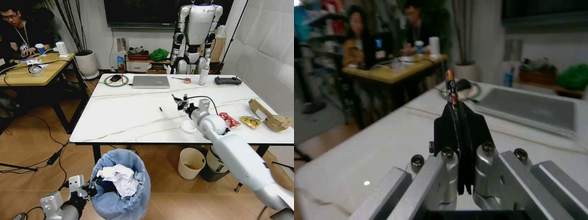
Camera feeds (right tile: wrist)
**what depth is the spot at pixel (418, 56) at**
1.76 m.

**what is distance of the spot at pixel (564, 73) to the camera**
1.60 m.

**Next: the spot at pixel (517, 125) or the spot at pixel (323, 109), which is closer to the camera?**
The spot at pixel (517, 125).

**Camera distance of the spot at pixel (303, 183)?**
0.41 m.

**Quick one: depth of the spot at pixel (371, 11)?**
3.02 m.

